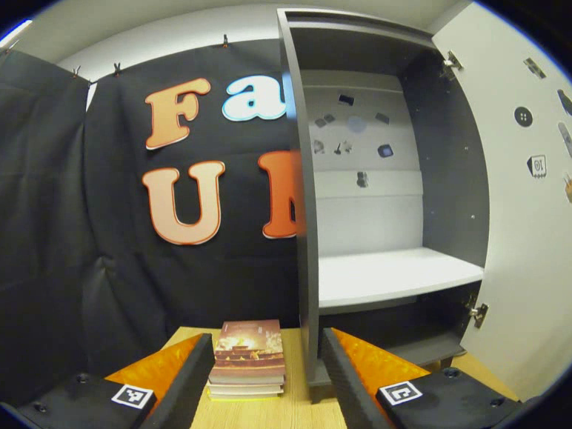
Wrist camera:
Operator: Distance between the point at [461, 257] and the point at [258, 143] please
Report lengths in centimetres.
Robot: 73.4 cm
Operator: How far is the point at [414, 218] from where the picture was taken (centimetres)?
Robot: 63.1 cm
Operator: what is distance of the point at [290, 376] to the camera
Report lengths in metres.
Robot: 0.478 m
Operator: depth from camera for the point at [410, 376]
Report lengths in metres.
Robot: 0.071 m
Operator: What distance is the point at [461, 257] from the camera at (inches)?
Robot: 17.0 in
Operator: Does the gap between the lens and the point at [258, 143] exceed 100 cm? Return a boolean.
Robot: false
